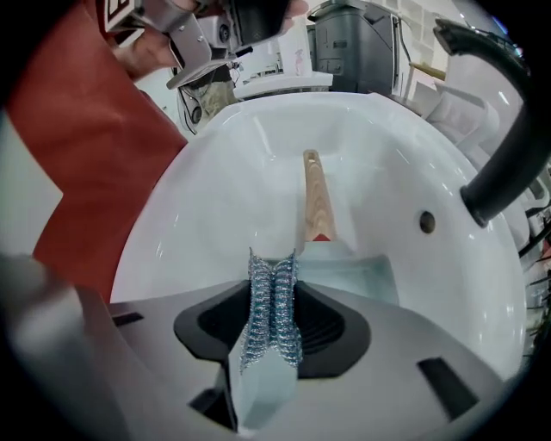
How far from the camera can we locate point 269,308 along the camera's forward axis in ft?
0.257

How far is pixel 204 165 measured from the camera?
15.0 cm

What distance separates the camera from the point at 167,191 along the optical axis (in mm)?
116

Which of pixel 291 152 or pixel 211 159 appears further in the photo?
pixel 291 152

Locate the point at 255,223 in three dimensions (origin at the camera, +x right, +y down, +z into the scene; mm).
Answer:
(-33, 7, 204)

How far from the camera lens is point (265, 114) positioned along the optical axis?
210 mm

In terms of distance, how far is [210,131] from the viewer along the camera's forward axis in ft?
0.574

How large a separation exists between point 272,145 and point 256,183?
0.088m

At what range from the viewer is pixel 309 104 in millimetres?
193

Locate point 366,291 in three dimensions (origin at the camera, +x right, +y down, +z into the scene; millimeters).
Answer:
(108, 87, 124)

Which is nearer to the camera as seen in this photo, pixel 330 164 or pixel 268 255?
pixel 268 255

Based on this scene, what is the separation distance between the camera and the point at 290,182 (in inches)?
9.02

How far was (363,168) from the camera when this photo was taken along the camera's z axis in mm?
209

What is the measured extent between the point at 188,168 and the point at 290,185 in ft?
0.529

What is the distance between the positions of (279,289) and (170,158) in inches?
8.19

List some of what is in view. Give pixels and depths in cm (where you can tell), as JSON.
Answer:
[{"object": "scrubber", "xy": [273, 310], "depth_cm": 7.8}, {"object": "faucet", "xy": [507, 145]}, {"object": "pan", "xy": [362, 276]}]

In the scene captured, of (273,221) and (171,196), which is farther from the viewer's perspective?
(273,221)

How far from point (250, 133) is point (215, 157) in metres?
0.099
